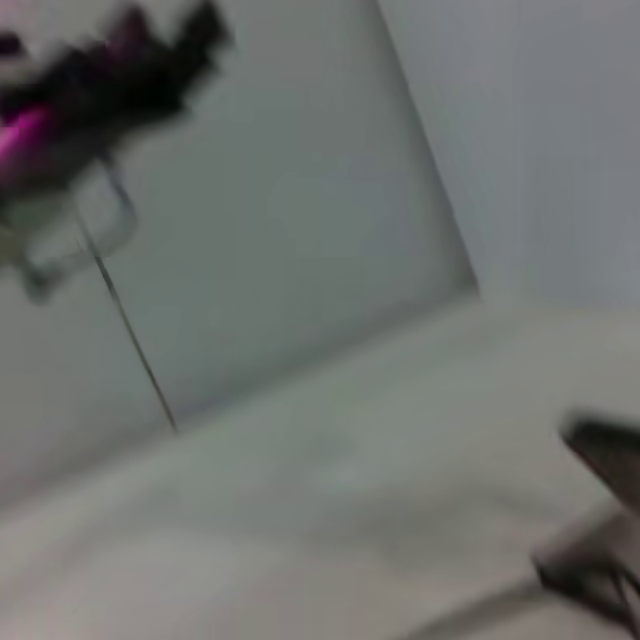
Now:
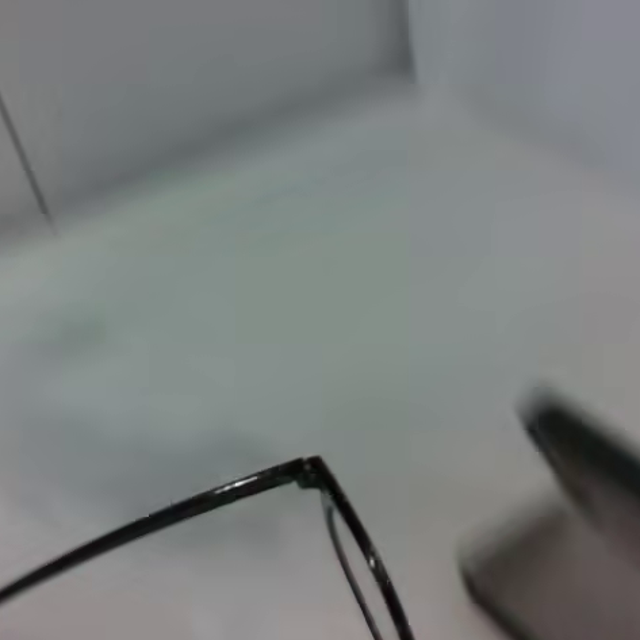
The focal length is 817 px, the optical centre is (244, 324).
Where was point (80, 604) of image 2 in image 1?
out of view
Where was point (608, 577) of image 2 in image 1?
out of view
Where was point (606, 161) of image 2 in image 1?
out of view
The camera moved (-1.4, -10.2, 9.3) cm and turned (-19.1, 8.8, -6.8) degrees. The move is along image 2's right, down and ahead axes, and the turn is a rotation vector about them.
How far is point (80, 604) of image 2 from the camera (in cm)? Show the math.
In image 1: out of view, so can't triangulate
Depth ~ 39.0 cm
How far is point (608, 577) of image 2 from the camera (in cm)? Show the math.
In image 1: out of view, so can't triangulate
Depth ~ 34.9 cm
